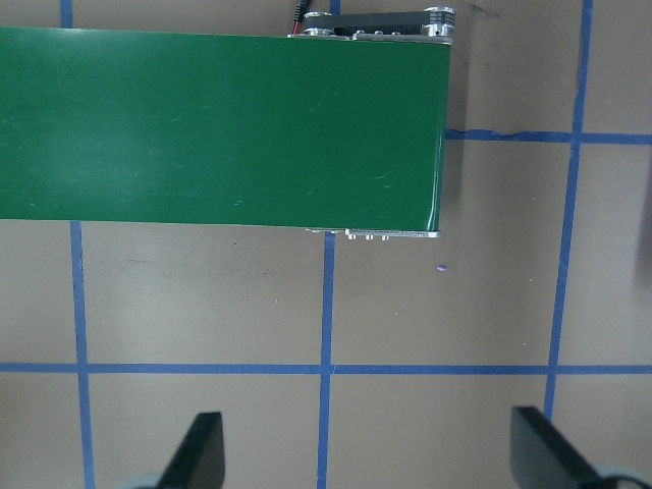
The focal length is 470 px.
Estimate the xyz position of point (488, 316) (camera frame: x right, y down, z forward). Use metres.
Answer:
(0.164, 0.075, 0.488)

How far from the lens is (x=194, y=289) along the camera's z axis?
0.470 m

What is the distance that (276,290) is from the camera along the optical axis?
1.554 ft

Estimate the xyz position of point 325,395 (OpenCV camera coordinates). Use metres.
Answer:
(-0.005, 0.159, 0.494)

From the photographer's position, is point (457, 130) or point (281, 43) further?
point (457, 130)

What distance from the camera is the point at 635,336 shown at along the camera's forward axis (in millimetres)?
498

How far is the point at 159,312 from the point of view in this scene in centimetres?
47.2

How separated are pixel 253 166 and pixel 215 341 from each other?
197 mm

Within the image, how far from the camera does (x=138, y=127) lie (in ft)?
1.233

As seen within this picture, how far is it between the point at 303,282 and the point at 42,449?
0.327m

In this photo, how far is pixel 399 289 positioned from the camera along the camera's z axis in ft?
1.572

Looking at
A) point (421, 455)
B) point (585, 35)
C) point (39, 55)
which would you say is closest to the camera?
point (39, 55)

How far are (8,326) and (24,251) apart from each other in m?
0.080

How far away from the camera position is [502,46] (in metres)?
0.445

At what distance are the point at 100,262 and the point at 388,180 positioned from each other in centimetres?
29.2

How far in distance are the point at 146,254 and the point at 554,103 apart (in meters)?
0.424

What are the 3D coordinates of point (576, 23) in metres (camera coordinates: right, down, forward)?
(0.233, -0.209, 0.445)

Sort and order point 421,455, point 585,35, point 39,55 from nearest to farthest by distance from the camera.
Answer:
point 39,55, point 585,35, point 421,455

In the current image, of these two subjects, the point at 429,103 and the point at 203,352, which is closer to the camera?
the point at 429,103

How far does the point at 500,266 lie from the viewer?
1.574 ft

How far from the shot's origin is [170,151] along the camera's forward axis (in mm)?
379

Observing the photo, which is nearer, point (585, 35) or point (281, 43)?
point (281, 43)

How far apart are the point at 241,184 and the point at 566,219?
32.5 cm
